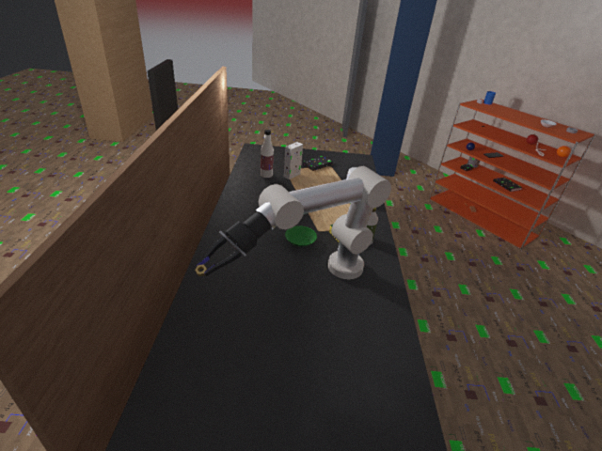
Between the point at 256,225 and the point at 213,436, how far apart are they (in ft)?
1.689

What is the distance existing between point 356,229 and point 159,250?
0.656 m

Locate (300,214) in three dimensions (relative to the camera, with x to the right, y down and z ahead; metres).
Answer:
(-0.001, -0.031, 1.087)

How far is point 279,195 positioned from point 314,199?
10.4cm

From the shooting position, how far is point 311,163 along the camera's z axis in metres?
1.972

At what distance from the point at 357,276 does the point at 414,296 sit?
121.6 cm

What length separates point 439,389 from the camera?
72.66 inches

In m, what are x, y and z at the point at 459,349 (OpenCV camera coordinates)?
(0.866, 0.681, 2.051)

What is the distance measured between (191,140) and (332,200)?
0.704 m

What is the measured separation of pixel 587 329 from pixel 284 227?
86.80 inches

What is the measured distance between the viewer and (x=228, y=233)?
1011mm

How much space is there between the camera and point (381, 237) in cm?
151.5

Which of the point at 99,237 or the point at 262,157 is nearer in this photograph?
the point at 99,237

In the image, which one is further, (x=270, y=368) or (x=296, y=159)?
(x=296, y=159)

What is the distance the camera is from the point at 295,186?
180.5 cm

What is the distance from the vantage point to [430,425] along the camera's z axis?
896 mm

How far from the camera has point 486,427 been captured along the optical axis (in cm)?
170.5

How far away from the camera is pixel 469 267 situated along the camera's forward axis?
8.691ft

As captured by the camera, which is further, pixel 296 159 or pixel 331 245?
pixel 296 159

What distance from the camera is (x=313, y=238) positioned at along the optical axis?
1.443m

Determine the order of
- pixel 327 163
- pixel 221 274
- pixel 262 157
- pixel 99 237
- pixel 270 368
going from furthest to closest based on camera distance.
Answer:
pixel 327 163
pixel 262 157
pixel 221 274
pixel 270 368
pixel 99 237

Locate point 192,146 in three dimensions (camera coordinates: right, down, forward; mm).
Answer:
(-437, -320, 1509)

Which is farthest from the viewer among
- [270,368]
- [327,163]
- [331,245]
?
[327,163]
